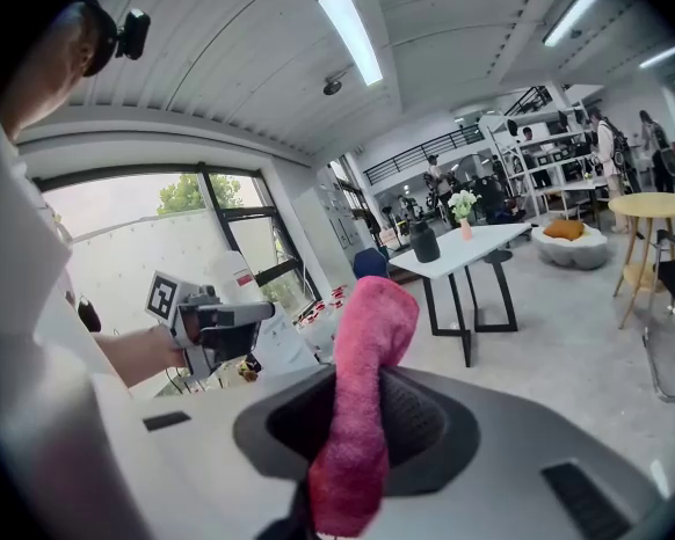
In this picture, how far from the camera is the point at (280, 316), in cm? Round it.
129 cm

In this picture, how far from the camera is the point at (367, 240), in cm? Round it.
318 cm

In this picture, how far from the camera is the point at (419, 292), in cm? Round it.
222 cm

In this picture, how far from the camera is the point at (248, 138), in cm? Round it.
184 cm

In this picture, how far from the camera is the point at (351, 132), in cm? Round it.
274 cm

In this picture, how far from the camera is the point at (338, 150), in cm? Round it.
301 cm

